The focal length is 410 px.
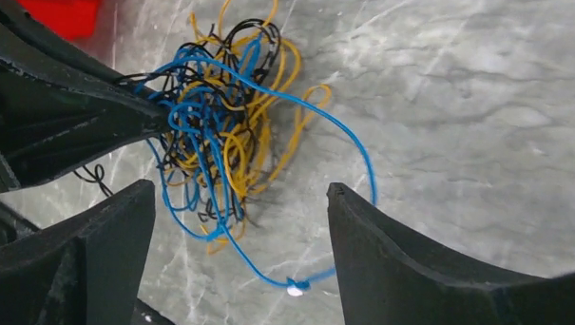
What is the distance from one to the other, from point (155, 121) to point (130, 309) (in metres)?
0.11

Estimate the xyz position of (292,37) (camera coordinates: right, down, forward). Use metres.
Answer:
(0.002, -0.064, 0.209)

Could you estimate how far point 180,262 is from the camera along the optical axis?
0.28 m

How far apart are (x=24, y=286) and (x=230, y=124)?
15.1 centimetres

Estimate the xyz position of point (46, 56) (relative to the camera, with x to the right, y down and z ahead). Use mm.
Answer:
(-99, -43, 158)

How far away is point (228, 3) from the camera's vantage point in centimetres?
22.6

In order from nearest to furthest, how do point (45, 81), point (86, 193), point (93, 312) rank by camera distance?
point (93, 312), point (45, 81), point (86, 193)

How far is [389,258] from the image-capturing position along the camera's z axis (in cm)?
8.3

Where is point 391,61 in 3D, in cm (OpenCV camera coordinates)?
(4.6, -4.5, 18.6)

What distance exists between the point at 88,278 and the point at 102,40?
0.827 feet

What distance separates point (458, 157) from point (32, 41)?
0.600 ft

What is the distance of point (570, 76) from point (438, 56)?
0.05 m

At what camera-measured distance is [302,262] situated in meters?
0.23

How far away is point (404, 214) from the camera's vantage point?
195mm

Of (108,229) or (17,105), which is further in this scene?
(17,105)

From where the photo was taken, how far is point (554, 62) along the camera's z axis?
155 millimetres

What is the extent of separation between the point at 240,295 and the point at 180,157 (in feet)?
0.32

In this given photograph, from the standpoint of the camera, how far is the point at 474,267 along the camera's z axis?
7.5 cm

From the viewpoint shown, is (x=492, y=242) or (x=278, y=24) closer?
(x=492, y=242)

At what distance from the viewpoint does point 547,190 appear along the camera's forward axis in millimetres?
164

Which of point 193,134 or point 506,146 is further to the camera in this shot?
point 193,134

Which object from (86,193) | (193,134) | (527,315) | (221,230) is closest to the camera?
(527,315)

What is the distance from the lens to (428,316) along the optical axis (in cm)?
6.5
